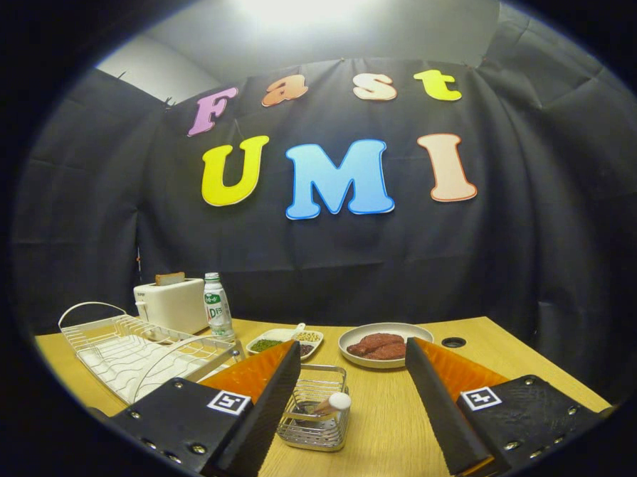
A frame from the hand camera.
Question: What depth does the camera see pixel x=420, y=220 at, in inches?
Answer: 26.2 in

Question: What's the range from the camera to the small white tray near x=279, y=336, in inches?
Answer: 20.0 in

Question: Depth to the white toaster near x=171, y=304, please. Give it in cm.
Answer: 46.7 cm

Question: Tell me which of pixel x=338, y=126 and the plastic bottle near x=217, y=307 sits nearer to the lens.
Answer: The plastic bottle near x=217, y=307

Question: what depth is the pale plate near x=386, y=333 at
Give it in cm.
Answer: 45.3 cm

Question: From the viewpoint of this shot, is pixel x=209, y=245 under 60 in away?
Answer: Yes

